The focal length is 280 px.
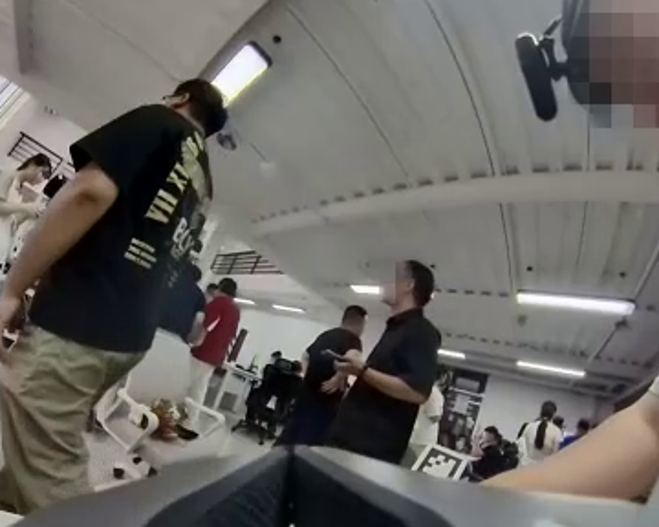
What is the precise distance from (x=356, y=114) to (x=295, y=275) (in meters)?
3.074

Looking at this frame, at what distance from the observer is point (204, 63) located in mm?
1746

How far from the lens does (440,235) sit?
9.885 ft

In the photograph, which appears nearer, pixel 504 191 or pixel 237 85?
pixel 237 85

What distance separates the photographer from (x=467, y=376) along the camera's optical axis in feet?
16.995

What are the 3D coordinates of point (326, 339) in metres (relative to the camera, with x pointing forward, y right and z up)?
(1.952, -0.012, -0.548)

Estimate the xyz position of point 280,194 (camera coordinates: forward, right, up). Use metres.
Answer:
(3.331, -0.571, 0.845)

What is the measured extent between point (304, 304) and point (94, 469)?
4.374 metres

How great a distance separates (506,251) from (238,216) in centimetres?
352.2

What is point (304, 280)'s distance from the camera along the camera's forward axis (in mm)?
4836

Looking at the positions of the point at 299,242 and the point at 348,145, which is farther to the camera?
the point at 299,242

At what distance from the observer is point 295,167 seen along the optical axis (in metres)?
2.840

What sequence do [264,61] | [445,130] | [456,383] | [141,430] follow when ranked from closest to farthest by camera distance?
[141,430], [264,61], [445,130], [456,383]

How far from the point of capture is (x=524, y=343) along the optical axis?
4409mm

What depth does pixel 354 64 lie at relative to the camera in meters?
1.748

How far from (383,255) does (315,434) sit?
8.420ft

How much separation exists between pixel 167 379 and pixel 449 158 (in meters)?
2.538

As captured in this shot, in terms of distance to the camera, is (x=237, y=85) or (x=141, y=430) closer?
(x=141, y=430)

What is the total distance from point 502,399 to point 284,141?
5.918 meters

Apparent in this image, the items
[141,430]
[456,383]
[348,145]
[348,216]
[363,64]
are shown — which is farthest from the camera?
[456,383]

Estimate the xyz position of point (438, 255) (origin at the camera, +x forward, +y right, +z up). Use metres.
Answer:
(3.338, 1.317, 0.121)

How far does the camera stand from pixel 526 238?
8.329 feet

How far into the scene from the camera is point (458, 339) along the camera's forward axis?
17.021 feet
